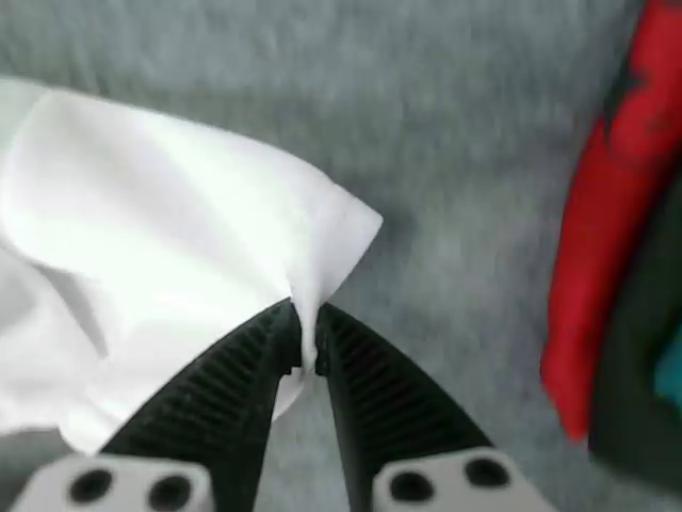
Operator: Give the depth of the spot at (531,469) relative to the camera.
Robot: about 8.5 in
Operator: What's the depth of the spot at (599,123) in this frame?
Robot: about 5.4 in
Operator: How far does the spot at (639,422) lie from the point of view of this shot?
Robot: about 5.2 in
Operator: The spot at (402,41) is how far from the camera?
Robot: about 5.3 in
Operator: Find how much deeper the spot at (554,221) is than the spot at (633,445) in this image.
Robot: about 1.0 in
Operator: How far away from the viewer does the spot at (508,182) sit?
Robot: about 6.0 in
